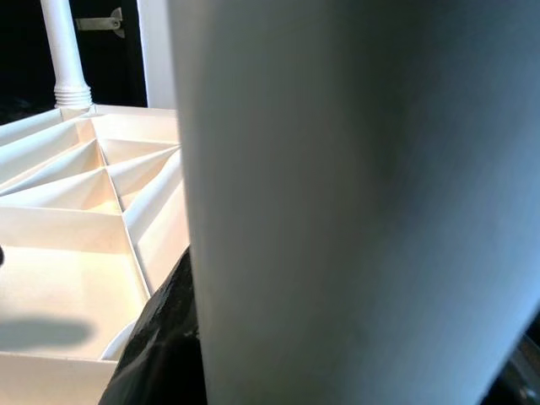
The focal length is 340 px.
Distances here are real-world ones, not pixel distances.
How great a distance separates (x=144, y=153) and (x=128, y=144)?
1.09 inches

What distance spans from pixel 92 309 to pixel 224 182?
7.06 inches

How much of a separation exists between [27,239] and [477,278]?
28.8 centimetres

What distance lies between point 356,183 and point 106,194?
296 mm

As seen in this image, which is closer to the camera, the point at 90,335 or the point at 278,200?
the point at 278,200

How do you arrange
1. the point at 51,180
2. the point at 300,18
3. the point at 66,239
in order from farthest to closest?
the point at 51,180 > the point at 66,239 > the point at 300,18

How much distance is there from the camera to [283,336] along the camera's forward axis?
0.061 m

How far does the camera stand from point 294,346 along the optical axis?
62 mm

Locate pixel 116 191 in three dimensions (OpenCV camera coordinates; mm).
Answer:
(-143, -7, 316)

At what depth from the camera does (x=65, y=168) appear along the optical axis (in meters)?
0.374

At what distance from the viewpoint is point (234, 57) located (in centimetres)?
5.0

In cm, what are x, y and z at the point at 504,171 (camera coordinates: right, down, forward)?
(3.5, -0.4, 5.0)

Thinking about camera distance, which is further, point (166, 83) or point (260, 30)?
point (166, 83)

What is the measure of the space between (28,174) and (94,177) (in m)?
0.116

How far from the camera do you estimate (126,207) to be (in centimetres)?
29.5

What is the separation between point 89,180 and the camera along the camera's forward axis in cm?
30.5

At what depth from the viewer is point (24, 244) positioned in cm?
24.6

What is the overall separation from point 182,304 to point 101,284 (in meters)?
0.173

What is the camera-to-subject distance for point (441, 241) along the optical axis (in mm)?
53

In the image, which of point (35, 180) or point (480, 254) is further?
point (35, 180)

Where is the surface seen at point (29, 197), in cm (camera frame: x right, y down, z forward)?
(-20.3, -0.1, 28.4)

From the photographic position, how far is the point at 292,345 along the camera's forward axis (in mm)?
62

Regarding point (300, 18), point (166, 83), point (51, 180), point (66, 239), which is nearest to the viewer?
point (300, 18)
